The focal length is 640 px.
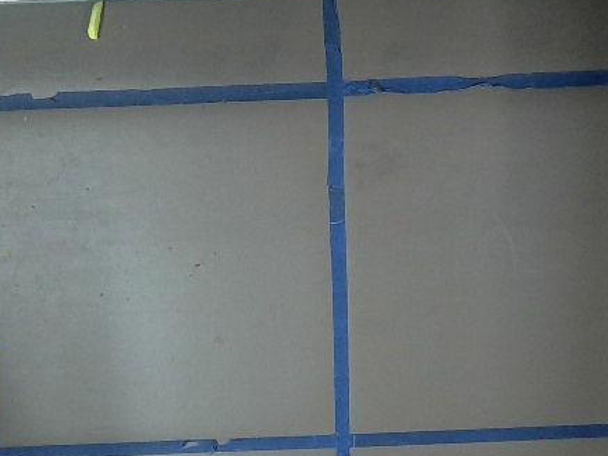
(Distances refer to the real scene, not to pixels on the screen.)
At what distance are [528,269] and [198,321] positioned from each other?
0.742 ft

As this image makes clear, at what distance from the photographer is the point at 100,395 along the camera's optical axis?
0.45 m

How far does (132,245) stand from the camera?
0.43m

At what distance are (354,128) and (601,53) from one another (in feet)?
0.54

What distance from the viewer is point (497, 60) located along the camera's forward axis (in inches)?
16.17

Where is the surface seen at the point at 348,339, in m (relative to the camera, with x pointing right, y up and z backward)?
(0.031, -0.077, -0.440)

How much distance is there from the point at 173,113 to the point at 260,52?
6.8 centimetres

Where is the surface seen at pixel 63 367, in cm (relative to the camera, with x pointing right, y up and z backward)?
(-16.6, -9.7, -44.2)

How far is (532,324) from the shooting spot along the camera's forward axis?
43.9 centimetres

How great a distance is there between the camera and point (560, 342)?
0.44 meters

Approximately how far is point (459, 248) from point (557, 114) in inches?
4.16

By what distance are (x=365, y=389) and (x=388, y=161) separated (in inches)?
6.26

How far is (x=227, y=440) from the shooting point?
451mm

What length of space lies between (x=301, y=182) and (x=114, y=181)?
0.398 ft

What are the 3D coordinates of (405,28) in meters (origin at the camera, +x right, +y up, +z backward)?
(0.064, 0.125, -0.407)

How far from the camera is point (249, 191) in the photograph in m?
0.42

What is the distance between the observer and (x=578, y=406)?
1.474ft

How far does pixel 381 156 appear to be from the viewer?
1.377 ft
